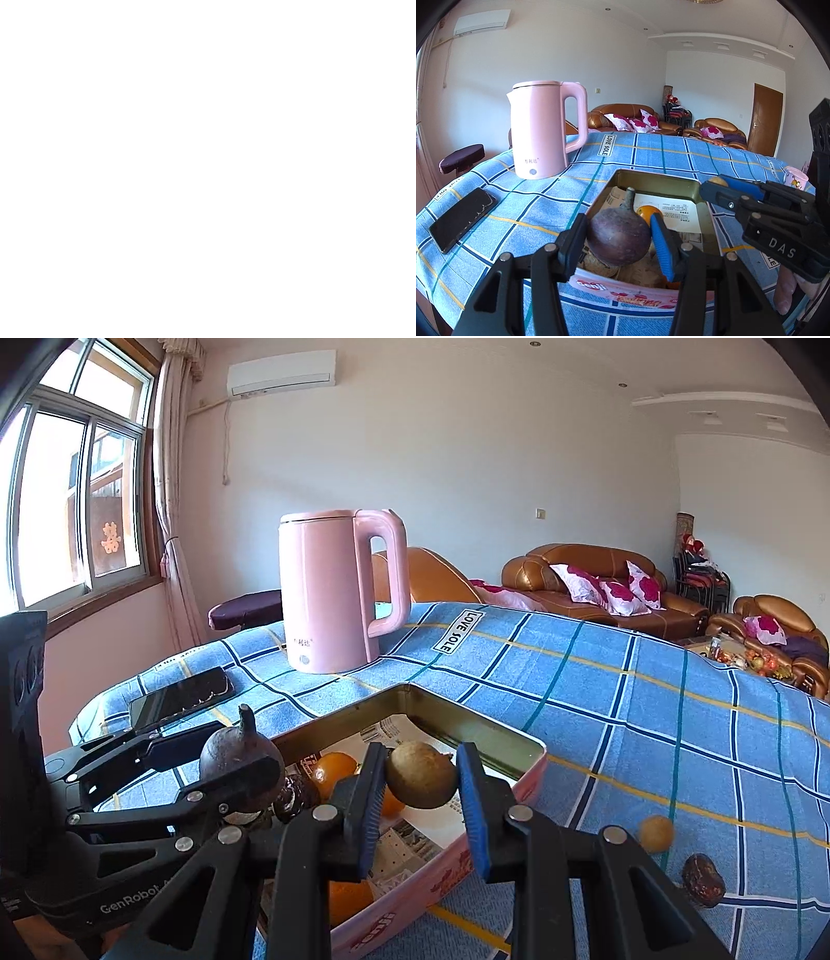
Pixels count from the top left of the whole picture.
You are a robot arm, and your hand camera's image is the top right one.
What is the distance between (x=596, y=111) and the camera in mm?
2459

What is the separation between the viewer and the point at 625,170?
27.7 cm

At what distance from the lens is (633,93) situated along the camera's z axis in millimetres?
3128

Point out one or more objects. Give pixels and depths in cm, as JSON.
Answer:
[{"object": "pink kettle", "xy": [543, 128], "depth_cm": 29.3}, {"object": "mangosteen", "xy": [619, 238], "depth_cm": 9.6}]

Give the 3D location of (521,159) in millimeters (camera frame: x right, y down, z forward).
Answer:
(-215, -38, 301)

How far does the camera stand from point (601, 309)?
10.8cm

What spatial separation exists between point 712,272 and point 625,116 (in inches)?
115.08

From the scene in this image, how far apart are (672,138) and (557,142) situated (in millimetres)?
336

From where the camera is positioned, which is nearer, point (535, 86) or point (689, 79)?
point (535, 86)

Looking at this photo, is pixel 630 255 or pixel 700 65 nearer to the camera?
pixel 630 255

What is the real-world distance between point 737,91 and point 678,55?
6.403ft

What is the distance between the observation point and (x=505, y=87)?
139.6 centimetres

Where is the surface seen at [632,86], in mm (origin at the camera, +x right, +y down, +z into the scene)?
(305, -1985, 3048)

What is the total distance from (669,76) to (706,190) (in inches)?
191.92

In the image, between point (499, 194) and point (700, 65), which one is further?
point (700, 65)

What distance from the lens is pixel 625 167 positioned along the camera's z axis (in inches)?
14.77

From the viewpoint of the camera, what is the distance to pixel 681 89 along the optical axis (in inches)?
145.18

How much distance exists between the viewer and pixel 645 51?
2.92m
